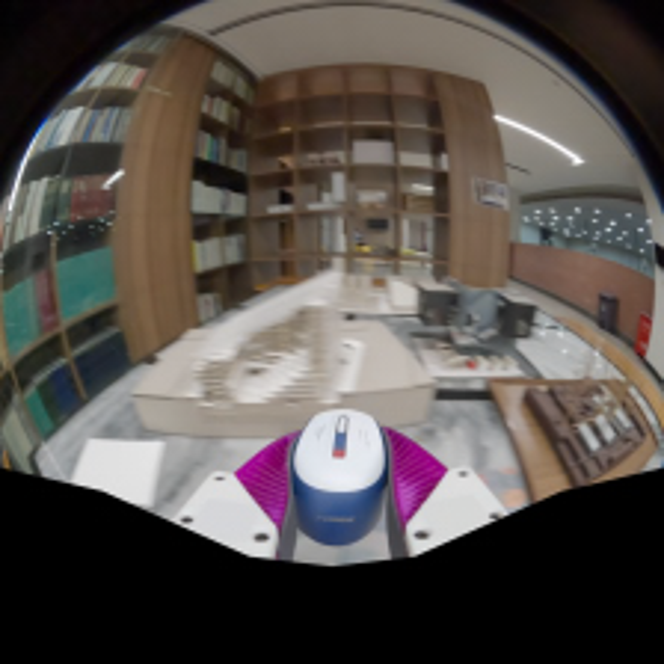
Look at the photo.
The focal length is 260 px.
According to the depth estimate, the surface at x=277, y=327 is 0.460 m from the camera.
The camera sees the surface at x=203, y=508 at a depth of 0.071 m.
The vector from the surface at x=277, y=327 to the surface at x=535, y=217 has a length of 8.493 m.
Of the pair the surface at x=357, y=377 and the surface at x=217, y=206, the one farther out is the surface at x=217, y=206.
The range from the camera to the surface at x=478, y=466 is 0.318 m.
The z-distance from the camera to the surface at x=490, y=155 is 1.926 m.
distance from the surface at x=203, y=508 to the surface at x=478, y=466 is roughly 0.401 m
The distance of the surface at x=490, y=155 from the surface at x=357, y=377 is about 3.039 m.
